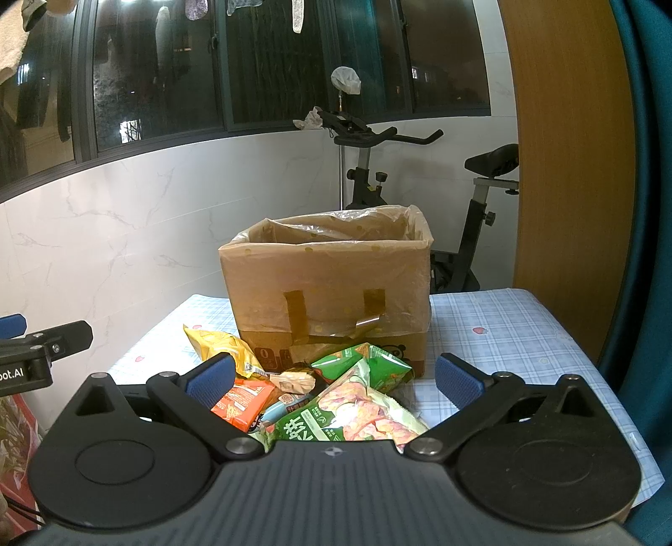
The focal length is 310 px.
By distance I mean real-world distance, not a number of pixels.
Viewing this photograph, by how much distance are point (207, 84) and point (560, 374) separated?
1.718 m

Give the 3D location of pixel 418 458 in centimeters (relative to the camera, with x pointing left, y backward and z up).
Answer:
(-1.7, -5.3, -3.5)

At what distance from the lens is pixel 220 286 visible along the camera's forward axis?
4.611 ft

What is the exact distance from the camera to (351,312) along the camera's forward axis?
0.416 m

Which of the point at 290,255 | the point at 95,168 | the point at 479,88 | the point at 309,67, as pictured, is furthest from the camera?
the point at 309,67

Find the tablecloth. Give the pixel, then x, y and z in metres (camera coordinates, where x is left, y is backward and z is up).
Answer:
[504,328], at (-0.329, -0.533, -0.092)

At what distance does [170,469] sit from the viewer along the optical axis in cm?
4.4

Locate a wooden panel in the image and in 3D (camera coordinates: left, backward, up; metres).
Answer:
[567, 168], at (-0.502, -0.500, 0.239)

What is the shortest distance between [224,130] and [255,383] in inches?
53.77

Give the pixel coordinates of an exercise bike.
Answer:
(362, 189)

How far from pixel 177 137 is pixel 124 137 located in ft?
0.849

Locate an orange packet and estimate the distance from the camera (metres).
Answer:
[242,399], 0.352 metres

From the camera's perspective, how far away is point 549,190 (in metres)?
0.553

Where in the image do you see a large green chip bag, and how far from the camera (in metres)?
(357,420), 0.279 metres

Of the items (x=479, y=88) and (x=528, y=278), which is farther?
(x=479, y=88)

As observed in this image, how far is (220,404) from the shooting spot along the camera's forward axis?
0.339m

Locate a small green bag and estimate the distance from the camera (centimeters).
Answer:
(386, 371), 34.6 centimeters

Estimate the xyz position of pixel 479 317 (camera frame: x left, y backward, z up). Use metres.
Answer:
(-0.295, -0.582, -0.075)

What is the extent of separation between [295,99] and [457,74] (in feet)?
2.952

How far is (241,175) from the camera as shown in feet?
4.483

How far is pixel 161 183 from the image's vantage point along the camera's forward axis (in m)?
1.130

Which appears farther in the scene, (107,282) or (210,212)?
(210,212)

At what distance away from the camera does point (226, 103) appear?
1321 mm
